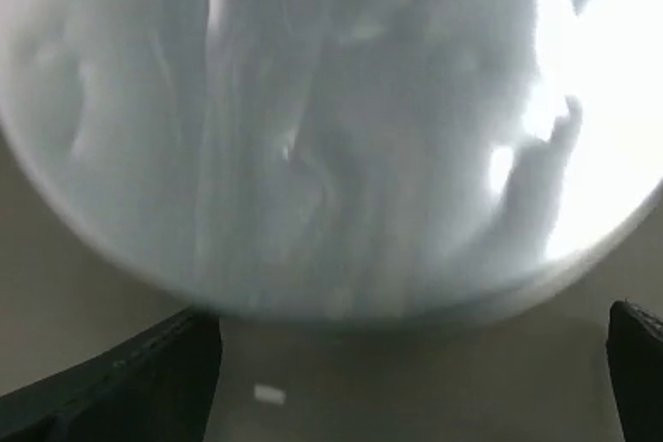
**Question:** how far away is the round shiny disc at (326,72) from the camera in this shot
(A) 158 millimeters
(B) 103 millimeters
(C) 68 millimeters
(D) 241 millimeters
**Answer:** C

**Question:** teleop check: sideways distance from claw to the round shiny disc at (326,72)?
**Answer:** Left by 9 millimeters

